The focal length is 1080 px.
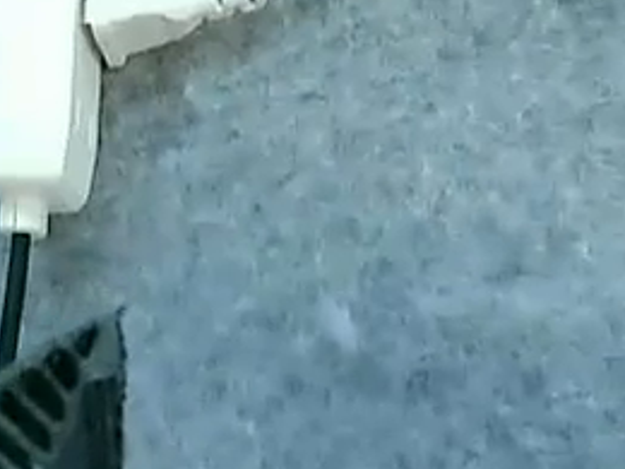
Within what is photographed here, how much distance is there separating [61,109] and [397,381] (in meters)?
0.082

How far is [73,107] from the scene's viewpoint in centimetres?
20.9

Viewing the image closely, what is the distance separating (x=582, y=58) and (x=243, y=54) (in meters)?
0.064

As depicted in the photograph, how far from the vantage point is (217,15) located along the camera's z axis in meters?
0.215

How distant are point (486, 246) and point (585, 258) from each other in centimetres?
1.7

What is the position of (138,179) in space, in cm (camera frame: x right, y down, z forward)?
(-3.5, -1.1, 21.9)

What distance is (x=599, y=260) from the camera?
0.200 metres

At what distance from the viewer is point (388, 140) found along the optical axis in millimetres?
210

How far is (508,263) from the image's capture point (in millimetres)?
203

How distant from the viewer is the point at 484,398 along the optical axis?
201 millimetres

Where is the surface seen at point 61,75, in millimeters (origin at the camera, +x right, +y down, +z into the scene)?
(-49, -31, 207)

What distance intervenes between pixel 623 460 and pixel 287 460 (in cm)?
5.8

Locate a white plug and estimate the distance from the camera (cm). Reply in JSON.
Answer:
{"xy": [159, 10], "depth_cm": 21.0}

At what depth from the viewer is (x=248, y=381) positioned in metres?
0.209

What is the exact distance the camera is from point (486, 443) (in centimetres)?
20.0
